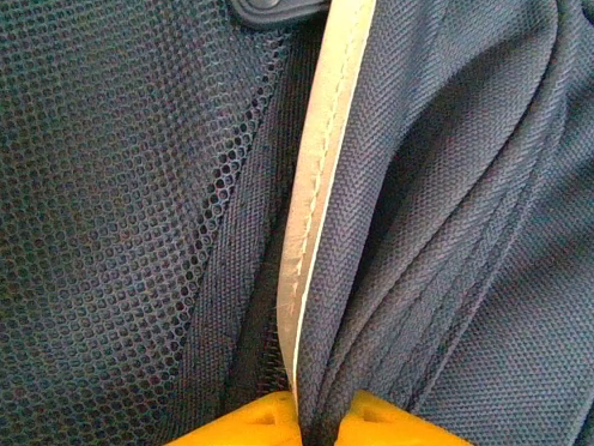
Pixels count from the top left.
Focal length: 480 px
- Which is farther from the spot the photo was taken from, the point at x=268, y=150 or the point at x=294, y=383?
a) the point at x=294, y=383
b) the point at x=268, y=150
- b
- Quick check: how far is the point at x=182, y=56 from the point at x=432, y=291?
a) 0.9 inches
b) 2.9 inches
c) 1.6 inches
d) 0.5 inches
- b
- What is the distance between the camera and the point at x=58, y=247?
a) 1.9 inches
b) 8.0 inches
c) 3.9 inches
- c
